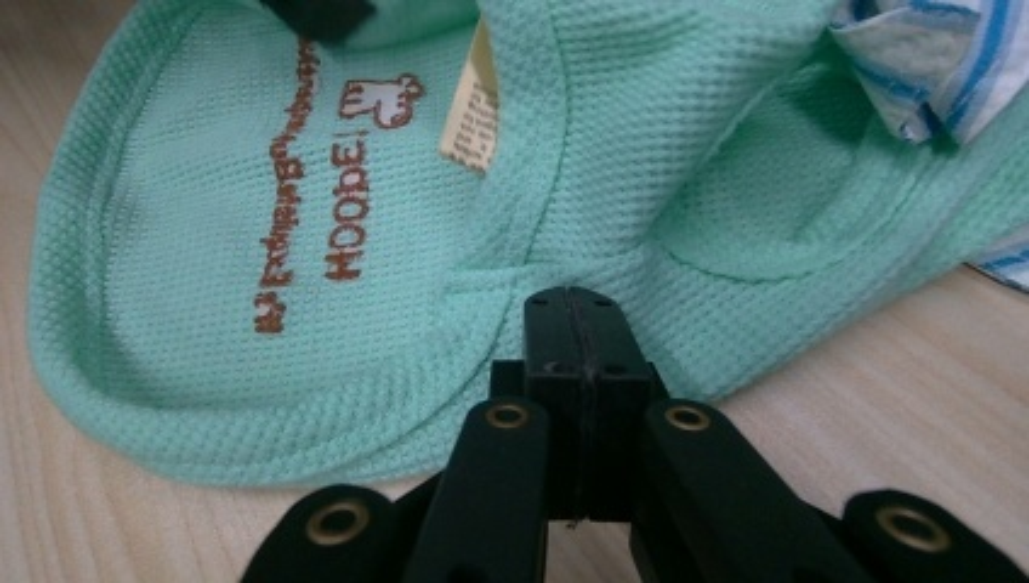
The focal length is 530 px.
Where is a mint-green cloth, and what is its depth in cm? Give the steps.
Location: (702, 188)
Endpoints: (35, 242), (986, 242)
Span in pixels = 986 - 35 = 951 px
True span ≈ 22.7 cm
Depth = focal length × true span / span in pixels = 530 × 22.7 / 951 = 12.7 cm
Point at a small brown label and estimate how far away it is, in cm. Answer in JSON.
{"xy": [469, 129], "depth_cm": 11.2}
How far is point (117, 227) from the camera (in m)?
0.15
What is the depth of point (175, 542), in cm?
11.1
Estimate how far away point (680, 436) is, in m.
0.07
